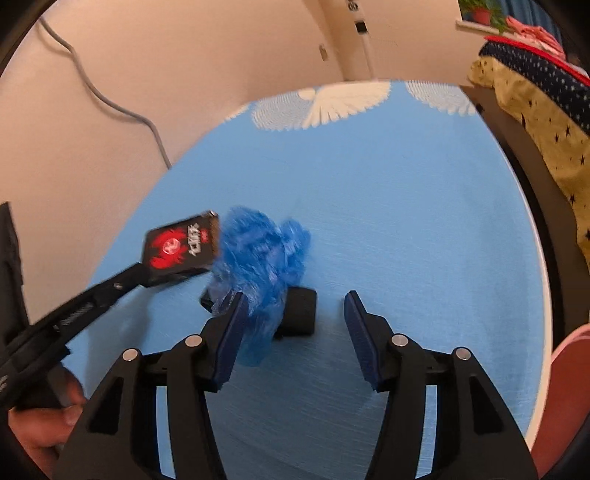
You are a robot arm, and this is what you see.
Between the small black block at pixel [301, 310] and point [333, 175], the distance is 5.0 in.
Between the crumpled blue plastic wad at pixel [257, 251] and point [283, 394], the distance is 3.2 in.
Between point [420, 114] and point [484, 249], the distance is 7.9 in.
